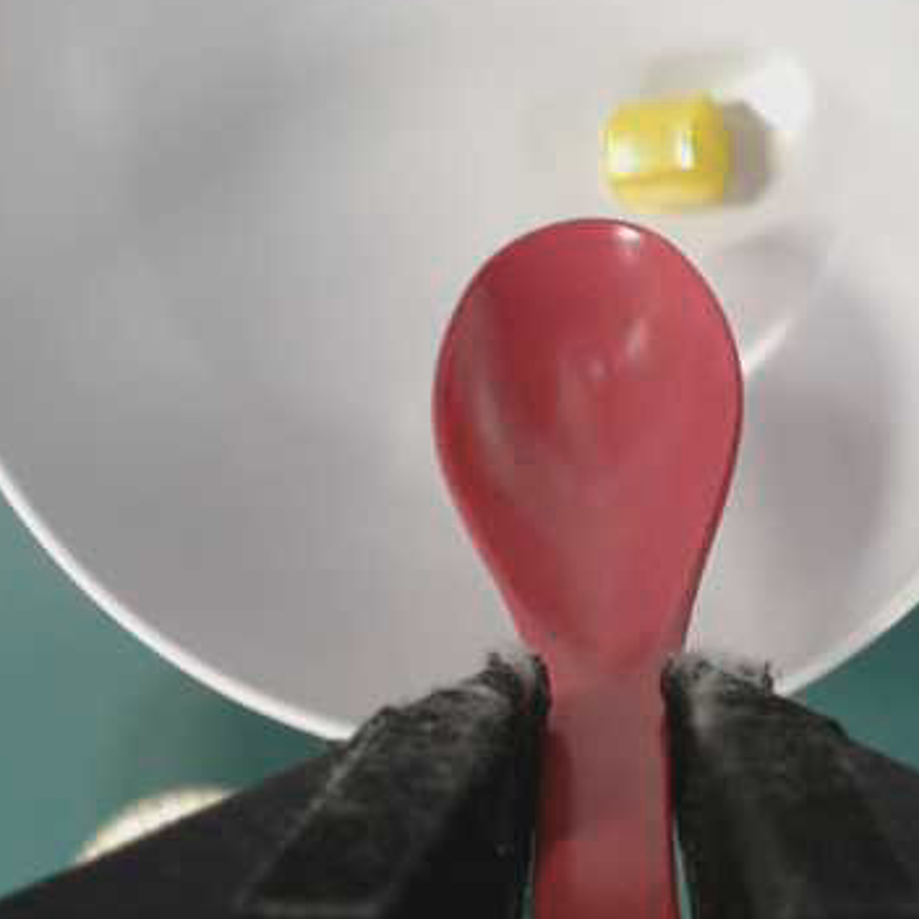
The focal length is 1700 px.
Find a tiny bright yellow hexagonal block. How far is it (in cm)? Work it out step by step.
Location: (667, 144)
Edge pixels: (605, 161), (730, 147)
Size in pixels = √((730 − 605)² + (161 − 147)²) = 126 px
Physical size ≈ 1.7 cm
Distance = focal length × physical size / size in pixels = 1700 × 1.7 / 126 = 22.9 cm
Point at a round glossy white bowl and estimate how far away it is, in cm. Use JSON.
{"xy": [202, 197], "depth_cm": 23.7}
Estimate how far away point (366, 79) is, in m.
0.247
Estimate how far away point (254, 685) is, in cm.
21.0
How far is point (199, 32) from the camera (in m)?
0.234
